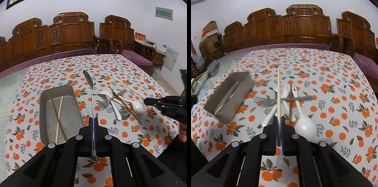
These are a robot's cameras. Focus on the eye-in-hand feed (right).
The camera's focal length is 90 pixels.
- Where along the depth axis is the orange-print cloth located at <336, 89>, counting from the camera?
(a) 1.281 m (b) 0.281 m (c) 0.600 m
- b
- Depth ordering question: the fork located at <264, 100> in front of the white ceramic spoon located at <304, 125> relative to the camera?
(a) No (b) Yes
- a
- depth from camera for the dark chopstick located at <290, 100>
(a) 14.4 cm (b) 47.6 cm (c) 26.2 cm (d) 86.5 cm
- c
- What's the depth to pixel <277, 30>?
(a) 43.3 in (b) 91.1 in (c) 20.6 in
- a
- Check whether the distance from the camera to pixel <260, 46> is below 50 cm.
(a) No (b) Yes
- a
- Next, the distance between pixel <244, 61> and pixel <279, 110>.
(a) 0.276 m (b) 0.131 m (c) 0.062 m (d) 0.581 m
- d
